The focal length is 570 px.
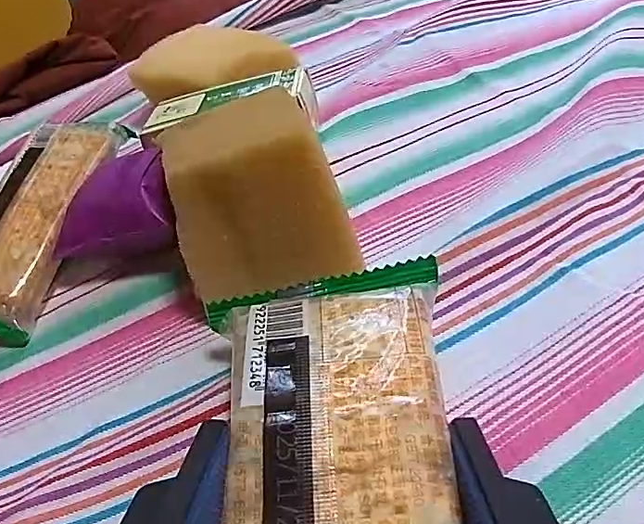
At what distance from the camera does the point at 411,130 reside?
0.232 m

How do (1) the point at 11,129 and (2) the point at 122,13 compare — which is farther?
(2) the point at 122,13

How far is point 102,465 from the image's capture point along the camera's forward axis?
141 millimetres

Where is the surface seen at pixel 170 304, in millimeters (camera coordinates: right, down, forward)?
(-51, 14, 187)

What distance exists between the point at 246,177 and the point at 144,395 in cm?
7.1

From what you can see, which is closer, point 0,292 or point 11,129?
point 0,292

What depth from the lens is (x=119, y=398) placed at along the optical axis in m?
0.159

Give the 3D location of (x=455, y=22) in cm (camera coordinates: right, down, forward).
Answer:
(7.7, -14.1, 30.7)

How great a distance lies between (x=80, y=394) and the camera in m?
0.164

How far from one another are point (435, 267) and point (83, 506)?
113 mm

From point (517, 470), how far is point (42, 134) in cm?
23.4

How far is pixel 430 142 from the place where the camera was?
22.2 cm

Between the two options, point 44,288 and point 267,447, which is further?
point 44,288

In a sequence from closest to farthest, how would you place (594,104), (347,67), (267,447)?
(267,447) → (594,104) → (347,67)

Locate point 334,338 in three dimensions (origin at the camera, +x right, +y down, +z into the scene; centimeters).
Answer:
(0.3, 1.7, 12.8)

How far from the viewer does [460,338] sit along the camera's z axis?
0.481ft

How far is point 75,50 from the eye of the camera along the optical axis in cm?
36.1

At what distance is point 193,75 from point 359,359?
0.617 ft

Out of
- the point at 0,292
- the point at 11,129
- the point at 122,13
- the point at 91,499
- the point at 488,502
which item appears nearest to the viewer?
the point at 488,502

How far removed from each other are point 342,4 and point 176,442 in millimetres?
331

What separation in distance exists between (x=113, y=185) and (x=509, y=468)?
0.163 metres

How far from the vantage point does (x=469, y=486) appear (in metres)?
0.090

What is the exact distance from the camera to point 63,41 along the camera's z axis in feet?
1.161
